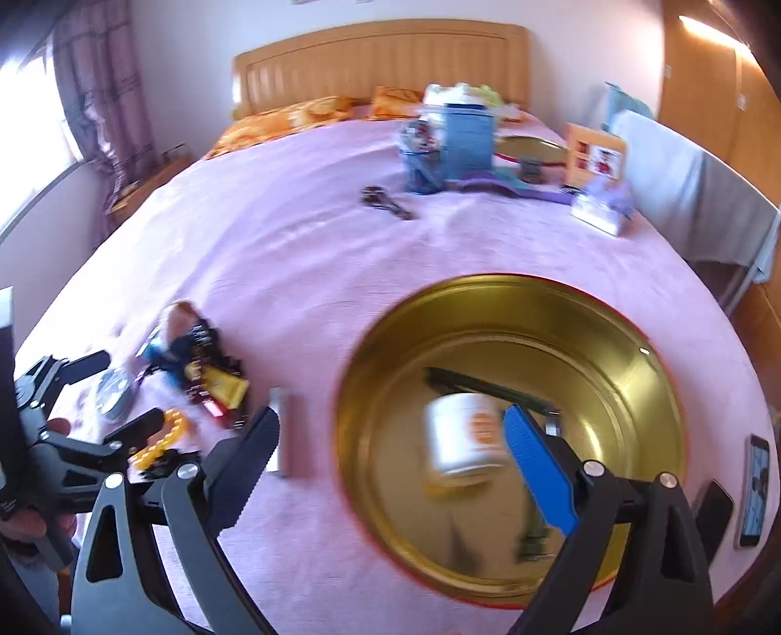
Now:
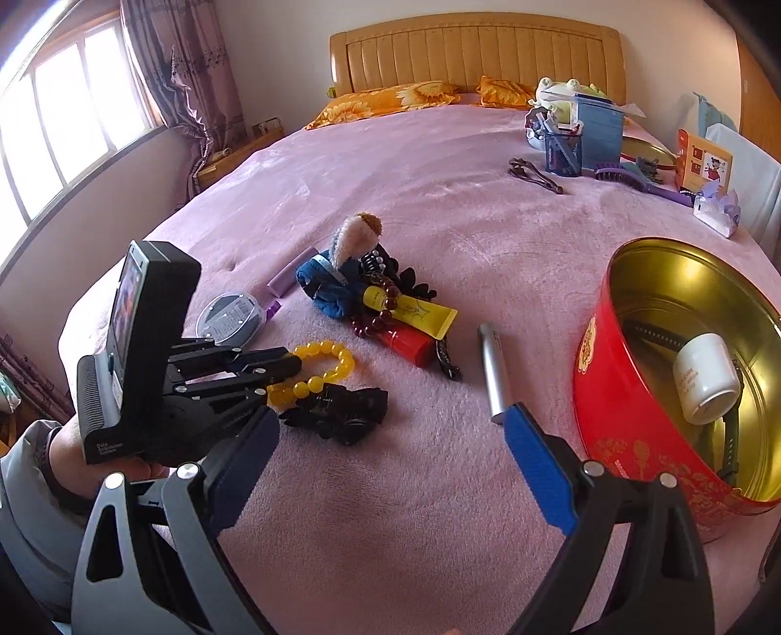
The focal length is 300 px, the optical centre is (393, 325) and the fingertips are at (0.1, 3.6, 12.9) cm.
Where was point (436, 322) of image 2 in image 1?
[230, 393]
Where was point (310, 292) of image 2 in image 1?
[154, 368]
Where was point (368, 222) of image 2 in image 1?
[184, 308]
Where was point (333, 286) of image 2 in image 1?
[167, 364]
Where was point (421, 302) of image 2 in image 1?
[222, 375]
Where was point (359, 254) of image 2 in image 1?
[183, 333]
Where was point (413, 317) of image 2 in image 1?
[216, 389]
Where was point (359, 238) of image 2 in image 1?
[179, 322]
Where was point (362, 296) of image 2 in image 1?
[185, 371]
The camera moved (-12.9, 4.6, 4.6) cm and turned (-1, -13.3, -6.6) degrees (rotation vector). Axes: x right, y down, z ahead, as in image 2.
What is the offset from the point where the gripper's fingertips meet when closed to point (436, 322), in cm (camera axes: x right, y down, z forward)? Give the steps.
Match in image 1: (230, 393)
Lens distortion: too large to triangulate
Depth ≈ 22.6 cm
Right of the camera = (x - centre x) × depth / focal length = (436 - 393) × 22.6 / 300 = 3.2 cm
Down from the camera = (y - centre y) × depth / focal length = (322 - 325) × 22.6 / 300 = -0.2 cm
From the fingertips = (right, down, depth) - fingertips = (3.2, -0.2, 22.6) - (0.1, 3.6, 12.9) = (3.1, -3.8, 9.7) cm
If I closed now, would that point be between the fingertips? no
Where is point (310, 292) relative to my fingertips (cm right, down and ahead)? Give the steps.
Match in image 1: (154, 368)
Lens distortion: too large to triangulate
Depth ≈ 24.4 cm
Right of the camera ≈ -7.0 cm
Down from the camera ≈ -2.8 cm
From the fingertips = (right, down, depth) - fingertips = (-7.0, -2.8, 24.4) - (0.1, 3.6, 12.9) = (-7.1, -6.4, 11.5) cm
If I closed now, would that point be between the fingertips? no
